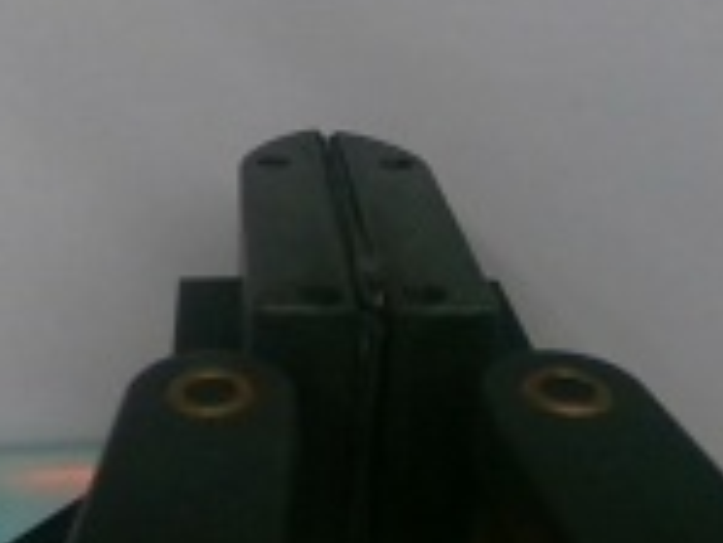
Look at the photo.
### is point (511, 7) closer than 30 centimeters to the camera
Yes.

### is point (594, 36) closer than 30 centimeters to the camera
Yes.

### is point (647, 249) closer than 30 centimeters to the camera
Yes.

### is point (167, 511) closer than 3.2 centimeters to the camera
No.

### is point (594, 12) closer than 9 centimeters to the camera
No.

### is point (570, 303) closer than 7 centimeters to the camera
No.

